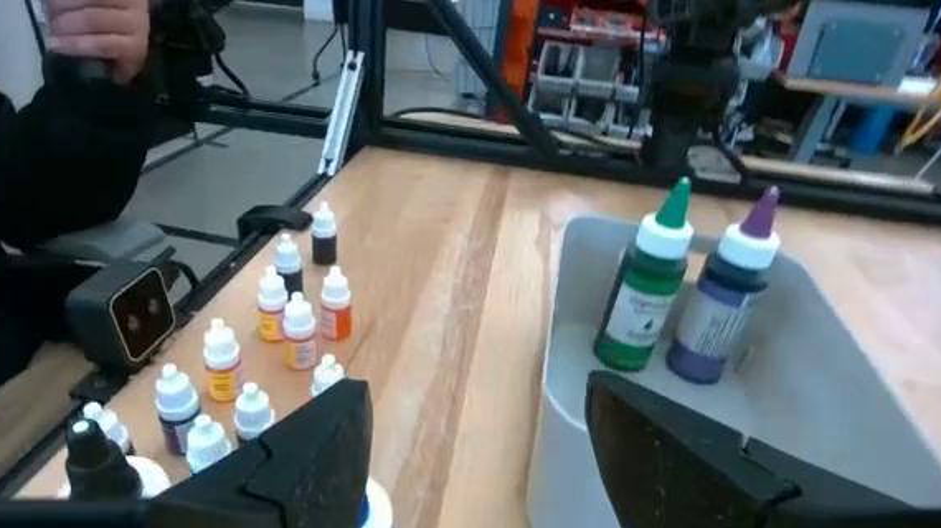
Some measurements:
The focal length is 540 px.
> To push the tray at <803, 395> off the farther of the photo's left and right edges, which side of it do I poke, left or right?
right
> If you traced a finger across the picture starting from its right side, would it hit the green bottle at <652, 266> after the black-tipped bottle at <103, 476>?
no
> Suppose the picture is rotated 360 degrees. Which side of the gripper would the black-tipped bottle at <103, 476> then be on, right or left?
left
> Suppose a robot drags the tray at <803, 395> a little to the right. Relative to the image, is that away from the centre or toward the centre?
away from the centre
